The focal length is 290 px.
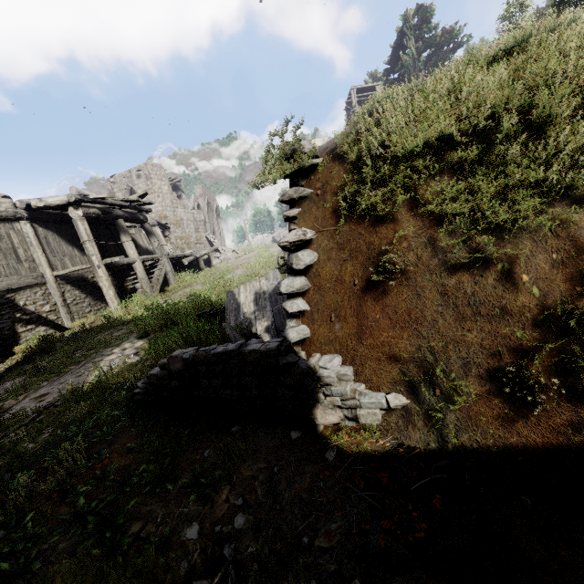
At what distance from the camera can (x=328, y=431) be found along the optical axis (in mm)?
3049

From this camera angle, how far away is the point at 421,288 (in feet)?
8.89

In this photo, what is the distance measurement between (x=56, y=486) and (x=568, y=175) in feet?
17.9

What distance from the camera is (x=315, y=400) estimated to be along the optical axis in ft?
10.3

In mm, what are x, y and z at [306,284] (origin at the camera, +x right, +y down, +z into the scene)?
(161, -88, 3314)

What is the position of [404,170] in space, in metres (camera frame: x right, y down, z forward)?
(1.12, -1.21, 2.90)

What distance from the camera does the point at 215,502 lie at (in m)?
2.53

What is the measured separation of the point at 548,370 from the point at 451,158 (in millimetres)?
1936

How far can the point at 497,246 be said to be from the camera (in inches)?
95.0

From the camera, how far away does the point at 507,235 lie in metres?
2.39

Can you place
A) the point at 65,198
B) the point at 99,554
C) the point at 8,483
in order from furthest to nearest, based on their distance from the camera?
the point at 65,198 > the point at 8,483 > the point at 99,554

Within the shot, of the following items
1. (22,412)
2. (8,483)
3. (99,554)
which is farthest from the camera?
(22,412)

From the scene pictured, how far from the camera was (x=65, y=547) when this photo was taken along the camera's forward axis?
245 centimetres

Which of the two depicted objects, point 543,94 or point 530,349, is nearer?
point 530,349

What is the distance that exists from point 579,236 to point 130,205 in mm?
16139

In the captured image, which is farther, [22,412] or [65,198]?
[65,198]

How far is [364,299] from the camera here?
307cm

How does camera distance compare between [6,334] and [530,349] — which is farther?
[6,334]

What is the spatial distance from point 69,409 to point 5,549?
2.48 m

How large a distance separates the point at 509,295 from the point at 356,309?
4.35 feet

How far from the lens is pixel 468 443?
2.36m

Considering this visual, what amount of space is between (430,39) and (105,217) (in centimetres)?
3552

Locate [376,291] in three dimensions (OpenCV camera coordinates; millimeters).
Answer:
(867, -5, 2998)
